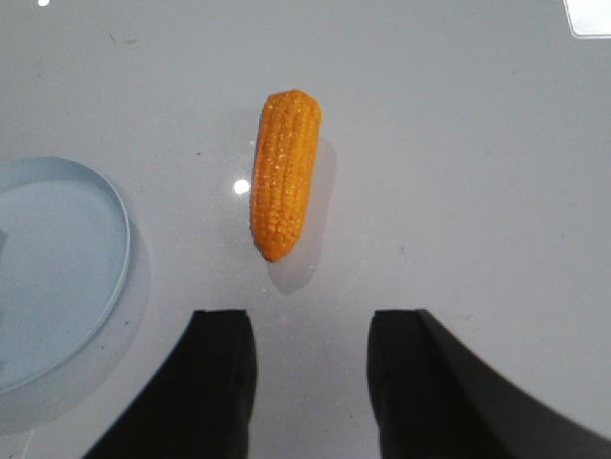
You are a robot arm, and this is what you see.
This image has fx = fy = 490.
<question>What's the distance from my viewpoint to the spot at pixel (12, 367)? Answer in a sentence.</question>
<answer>The estimated depth of the spot at pixel (12, 367) from the camera is 340 millimeters.</answer>
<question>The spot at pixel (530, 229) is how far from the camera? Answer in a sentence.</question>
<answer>Measured from the camera, the spot at pixel (530, 229) is 348 millimeters away.</answer>
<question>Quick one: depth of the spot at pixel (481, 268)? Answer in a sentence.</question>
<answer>The spot at pixel (481, 268) has a depth from the camera of 339 millimeters.</answer>
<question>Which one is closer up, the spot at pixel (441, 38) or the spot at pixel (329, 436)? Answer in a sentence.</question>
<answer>Checking the spot at pixel (441, 38) against the spot at pixel (329, 436), the one with less depth is the spot at pixel (329, 436).</answer>
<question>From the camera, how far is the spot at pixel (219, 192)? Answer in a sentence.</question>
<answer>The spot at pixel (219, 192) appears at a camera distance of 387 millimeters.</answer>
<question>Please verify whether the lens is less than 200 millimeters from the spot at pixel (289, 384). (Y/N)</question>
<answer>N</answer>
